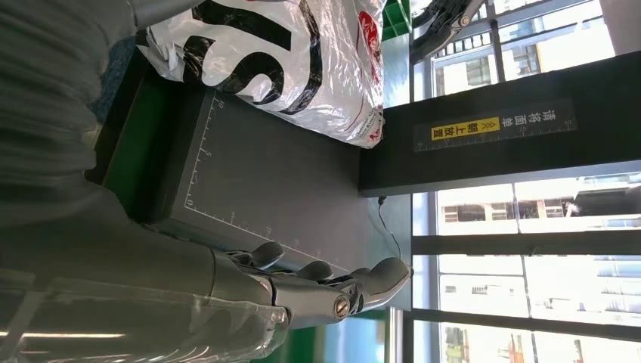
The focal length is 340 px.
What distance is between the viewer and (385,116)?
0.291 m

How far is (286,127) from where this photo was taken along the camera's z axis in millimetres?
207

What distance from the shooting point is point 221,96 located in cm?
16.2

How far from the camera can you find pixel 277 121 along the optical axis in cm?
19.8

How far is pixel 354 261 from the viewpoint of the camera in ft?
0.892
